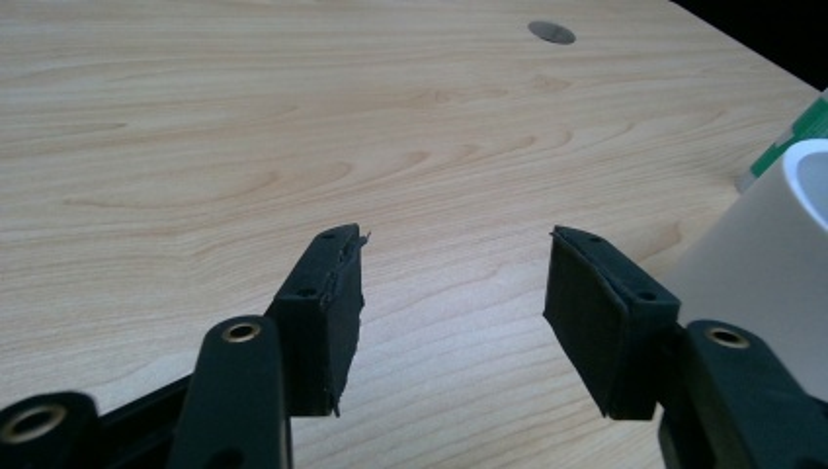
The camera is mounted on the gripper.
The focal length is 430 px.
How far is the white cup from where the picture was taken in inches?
about 5.6 inches
